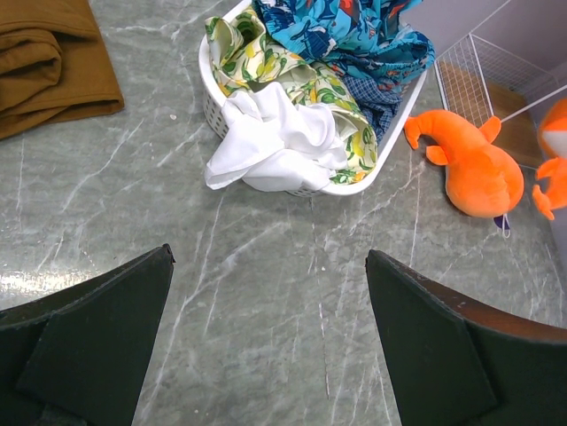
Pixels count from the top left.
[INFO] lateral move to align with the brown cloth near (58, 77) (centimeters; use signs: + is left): 20.3
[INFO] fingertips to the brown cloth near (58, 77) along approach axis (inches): 8.4
